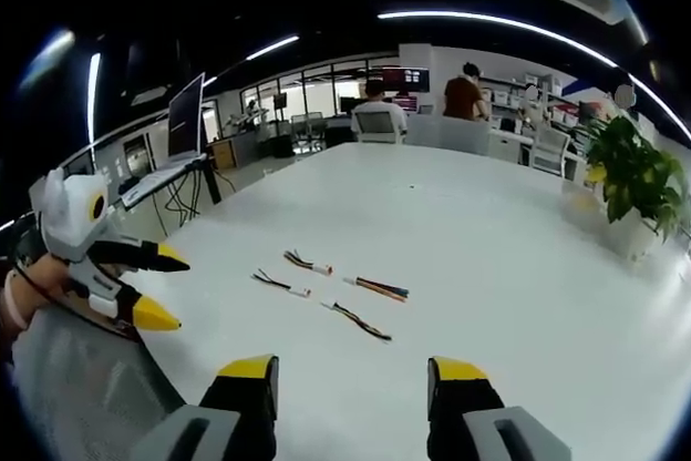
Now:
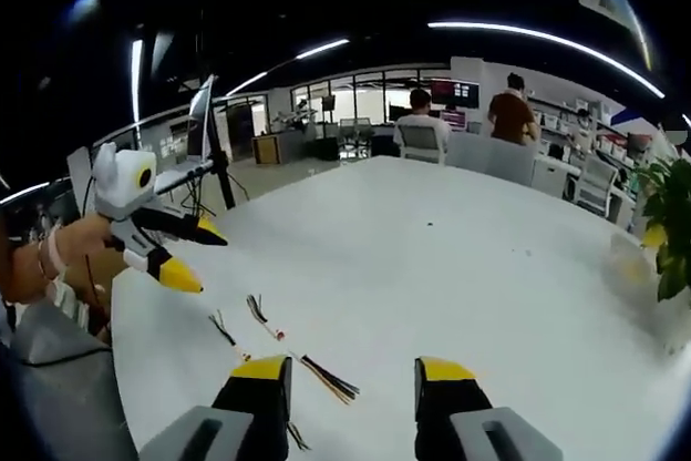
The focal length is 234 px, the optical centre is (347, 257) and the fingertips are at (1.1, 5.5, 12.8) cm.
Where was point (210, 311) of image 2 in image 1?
[252, 271]
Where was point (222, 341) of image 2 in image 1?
[274, 289]
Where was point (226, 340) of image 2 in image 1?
[278, 287]
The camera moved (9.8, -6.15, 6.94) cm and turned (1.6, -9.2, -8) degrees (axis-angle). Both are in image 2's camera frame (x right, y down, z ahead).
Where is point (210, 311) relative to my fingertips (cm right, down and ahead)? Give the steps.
Match in image 1: (252, 271)
Lens distortion: too large to triangulate
Estimated depth ~ 28.2 cm
Right of the camera ~ -19.3 cm
Down from the camera ~ 7.7 cm
Offset = (right, down, depth) - fingertips = (-19.3, 7.7, 28.2) - (1.1, 5.5, 12.8) = (-20.4, 2.2, 15.4) cm
Between the fingers? no
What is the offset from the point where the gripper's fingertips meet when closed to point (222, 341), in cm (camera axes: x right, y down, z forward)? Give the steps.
Match in image 1: (274, 289)
Lens distortion: too large to triangulate
Estimated depth ~ 24.1 cm
Right of the camera ~ -15.3 cm
Down from the camera ~ 10.3 cm
Offset = (right, down, depth) - fingertips = (-15.3, 10.3, 24.1) - (1.1, 5.5, 12.8) = (-16.4, 4.8, 11.3) cm
Between the fingers? no
